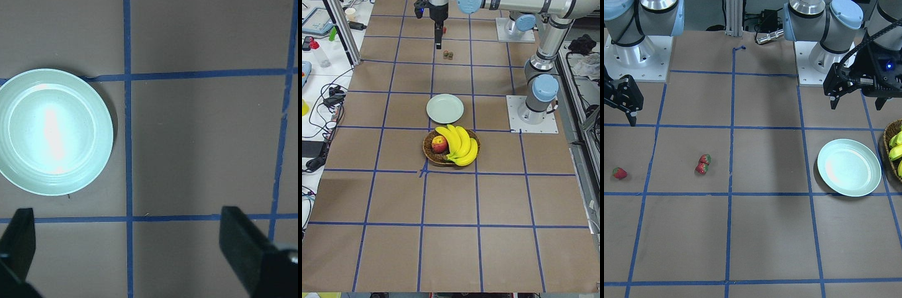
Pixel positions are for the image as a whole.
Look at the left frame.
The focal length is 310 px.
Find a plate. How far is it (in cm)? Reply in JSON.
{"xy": [49, 132], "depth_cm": 48.5}
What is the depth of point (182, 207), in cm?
51.6
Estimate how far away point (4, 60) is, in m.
0.466
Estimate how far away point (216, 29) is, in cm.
44.4
